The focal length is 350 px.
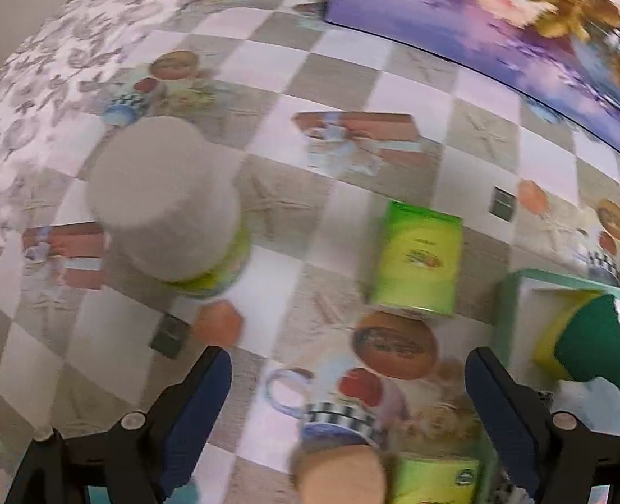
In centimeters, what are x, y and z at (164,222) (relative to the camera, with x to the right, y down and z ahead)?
(-4.9, -1.0, 10.9)

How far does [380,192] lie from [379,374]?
117 millimetres

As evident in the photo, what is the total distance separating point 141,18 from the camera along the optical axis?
0.305 meters

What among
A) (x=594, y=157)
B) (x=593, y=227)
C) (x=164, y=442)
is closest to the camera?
(x=164, y=442)

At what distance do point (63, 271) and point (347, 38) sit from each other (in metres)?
0.313

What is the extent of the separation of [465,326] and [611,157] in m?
0.270

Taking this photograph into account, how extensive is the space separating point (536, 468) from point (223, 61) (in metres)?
0.334

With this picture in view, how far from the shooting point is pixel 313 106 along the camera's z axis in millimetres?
250

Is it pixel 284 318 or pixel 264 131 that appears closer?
pixel 284 318

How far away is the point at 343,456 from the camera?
160 mm

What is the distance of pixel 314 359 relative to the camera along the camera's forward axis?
18.8cm

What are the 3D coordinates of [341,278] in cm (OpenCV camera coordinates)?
(1.9, 1.6, 20.5)

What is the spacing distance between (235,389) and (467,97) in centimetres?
29.0

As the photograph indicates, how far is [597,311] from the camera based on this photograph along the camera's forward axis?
164 millimetres

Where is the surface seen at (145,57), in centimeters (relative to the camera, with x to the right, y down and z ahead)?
(-16.8, -19.2, 27.5)

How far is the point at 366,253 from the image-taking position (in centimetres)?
21.0

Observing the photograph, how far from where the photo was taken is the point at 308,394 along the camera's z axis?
0.595 ft

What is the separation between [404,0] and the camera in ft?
0.805

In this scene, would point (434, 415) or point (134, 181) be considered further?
point (434, 415)

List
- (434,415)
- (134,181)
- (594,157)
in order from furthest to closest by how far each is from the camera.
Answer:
(594,157) > (434,415) > (134,181)

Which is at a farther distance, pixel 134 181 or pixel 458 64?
pixel 458 64

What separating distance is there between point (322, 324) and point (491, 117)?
0.226 m

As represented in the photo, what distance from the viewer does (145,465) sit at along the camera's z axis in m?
0.060
